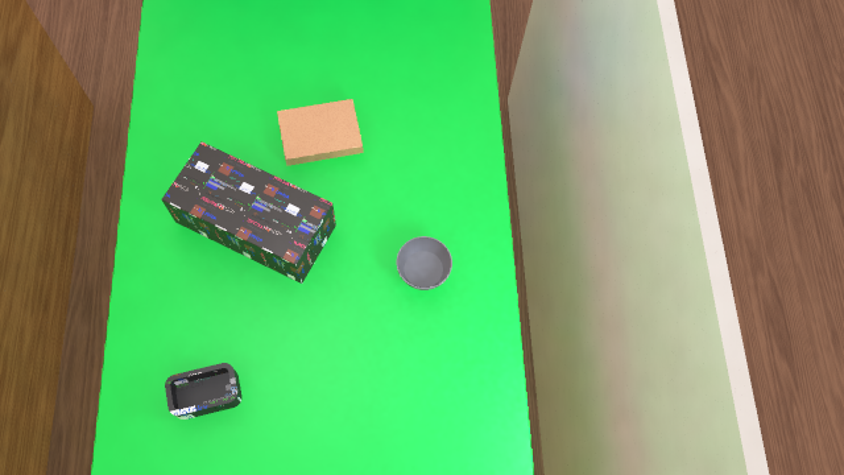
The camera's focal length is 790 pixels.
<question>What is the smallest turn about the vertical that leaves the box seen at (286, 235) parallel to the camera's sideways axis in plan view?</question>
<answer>26 degrees</answer>
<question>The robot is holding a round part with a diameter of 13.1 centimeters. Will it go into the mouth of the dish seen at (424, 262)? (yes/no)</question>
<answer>no</answer>
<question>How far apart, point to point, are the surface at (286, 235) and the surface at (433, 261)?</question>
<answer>21.5 centimeters</answer>
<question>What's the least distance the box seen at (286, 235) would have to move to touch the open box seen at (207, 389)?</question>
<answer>14.9 centimeters</answer>
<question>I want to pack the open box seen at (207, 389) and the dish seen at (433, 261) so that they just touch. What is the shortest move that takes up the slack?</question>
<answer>25.6 centimeters</answer>
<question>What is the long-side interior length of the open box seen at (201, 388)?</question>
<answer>7.6 centimeters</answer>
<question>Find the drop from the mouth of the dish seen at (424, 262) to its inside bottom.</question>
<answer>2.8 centimeters</answer>
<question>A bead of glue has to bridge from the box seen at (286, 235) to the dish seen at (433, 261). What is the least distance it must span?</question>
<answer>10.6 centimeters</answer>
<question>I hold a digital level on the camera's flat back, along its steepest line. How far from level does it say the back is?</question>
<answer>22 degrees</answer>
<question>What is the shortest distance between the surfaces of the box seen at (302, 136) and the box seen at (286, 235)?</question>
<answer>5.2 centimeters</answer>
